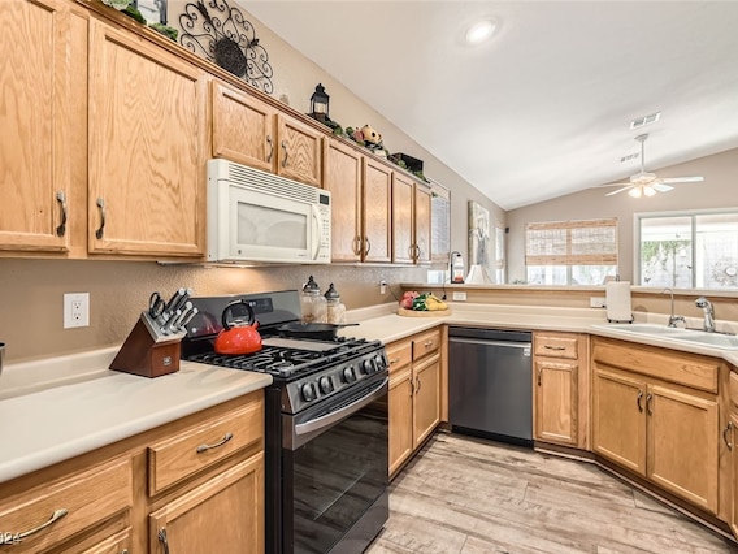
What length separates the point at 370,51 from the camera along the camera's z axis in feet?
8.67

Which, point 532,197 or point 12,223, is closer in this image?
point 12,223

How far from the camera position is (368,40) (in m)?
2.53

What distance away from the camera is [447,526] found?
2.06 m

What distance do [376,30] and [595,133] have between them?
12.1 ft

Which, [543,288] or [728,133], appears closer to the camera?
[543,288]

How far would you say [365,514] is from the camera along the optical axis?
181cm

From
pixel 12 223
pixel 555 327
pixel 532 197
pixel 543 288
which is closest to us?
pixel 12 223

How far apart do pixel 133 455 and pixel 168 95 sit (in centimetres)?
120

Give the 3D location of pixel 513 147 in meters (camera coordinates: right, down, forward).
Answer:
(1.77, -1.59, 4.89)

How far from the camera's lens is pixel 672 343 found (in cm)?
217

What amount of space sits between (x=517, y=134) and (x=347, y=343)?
3.59 m

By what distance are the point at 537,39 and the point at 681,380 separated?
229cm

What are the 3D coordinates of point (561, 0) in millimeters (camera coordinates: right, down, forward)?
(1137, -1629, 2356)

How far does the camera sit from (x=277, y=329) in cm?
226

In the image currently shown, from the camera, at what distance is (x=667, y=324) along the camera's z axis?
279cm

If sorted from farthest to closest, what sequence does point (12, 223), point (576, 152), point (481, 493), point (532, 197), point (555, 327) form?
point (532, 197), point (576, 152), point (555, 327), point (481, 493), point (12, 223)

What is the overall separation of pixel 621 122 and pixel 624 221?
3.61 m

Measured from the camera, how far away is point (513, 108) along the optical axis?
3732mm

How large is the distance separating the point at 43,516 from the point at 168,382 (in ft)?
1.76

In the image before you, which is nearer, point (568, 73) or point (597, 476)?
point (597, 476)

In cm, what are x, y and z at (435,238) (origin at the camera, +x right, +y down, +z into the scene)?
(78, -45, 467)

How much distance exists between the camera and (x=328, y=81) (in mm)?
2928
